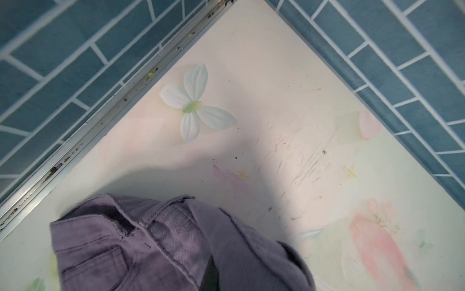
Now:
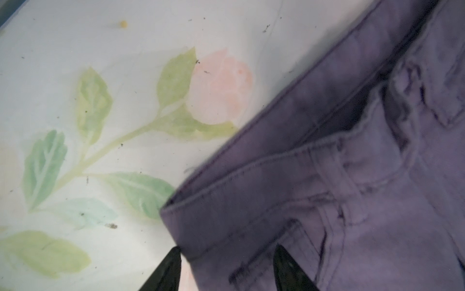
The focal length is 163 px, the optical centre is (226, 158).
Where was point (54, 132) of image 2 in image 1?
[37, 276]
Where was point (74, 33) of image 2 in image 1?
[50, 224]
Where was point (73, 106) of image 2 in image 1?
[48, 261]
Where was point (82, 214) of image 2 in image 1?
out of view
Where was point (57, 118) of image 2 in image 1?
[39, 268]
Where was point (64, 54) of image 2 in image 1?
[44, 235]
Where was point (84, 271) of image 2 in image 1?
out of view
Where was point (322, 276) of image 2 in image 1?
out of view
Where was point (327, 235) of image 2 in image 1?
out of view
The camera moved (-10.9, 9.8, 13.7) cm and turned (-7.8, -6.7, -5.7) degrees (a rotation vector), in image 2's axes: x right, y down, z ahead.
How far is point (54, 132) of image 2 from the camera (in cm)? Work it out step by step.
Match in image 1: (37, 276)
Lens distortion: small, but non-square pixels can throw off triangulation
Depth ~ 10.2 cm
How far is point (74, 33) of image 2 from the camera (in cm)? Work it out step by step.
Match in image 1: (50, 224)
Lens distortion: small, but non-square pixels can throw off triangulation
Depth ~ 10.0 cm
